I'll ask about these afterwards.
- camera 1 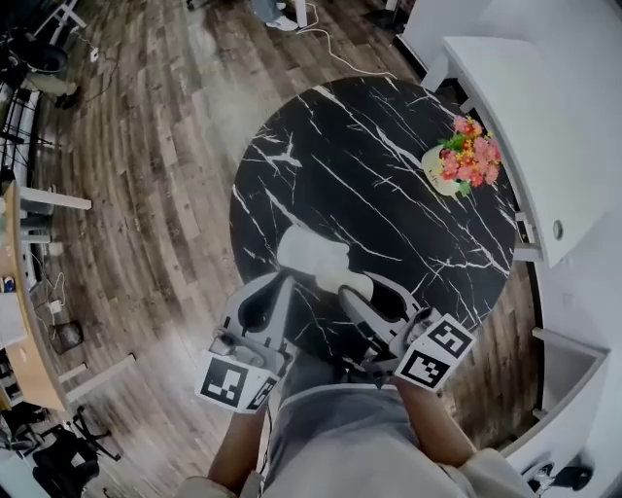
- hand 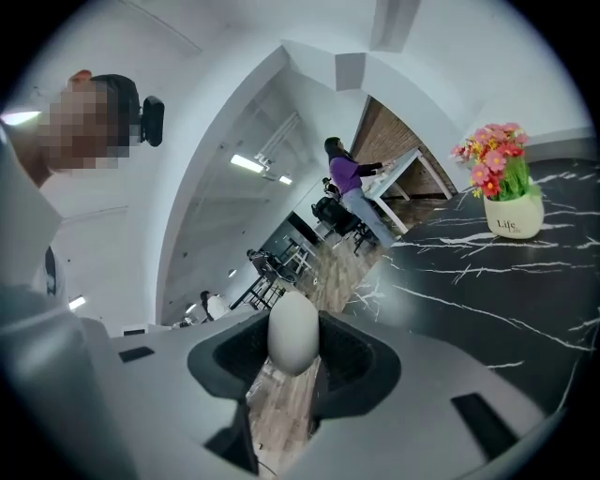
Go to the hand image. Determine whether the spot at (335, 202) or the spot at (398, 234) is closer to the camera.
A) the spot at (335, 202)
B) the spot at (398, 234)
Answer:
B
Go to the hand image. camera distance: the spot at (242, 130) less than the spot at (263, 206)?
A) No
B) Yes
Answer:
B
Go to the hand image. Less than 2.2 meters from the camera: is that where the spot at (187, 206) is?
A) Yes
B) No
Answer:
A
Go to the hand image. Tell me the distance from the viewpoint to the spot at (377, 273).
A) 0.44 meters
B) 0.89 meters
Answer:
A
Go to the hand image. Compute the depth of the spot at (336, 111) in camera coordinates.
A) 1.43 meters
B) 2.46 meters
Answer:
A
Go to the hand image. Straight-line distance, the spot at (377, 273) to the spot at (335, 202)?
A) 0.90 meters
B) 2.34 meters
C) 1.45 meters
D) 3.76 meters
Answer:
B
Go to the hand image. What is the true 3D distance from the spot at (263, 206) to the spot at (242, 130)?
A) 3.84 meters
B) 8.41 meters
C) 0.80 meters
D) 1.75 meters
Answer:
A
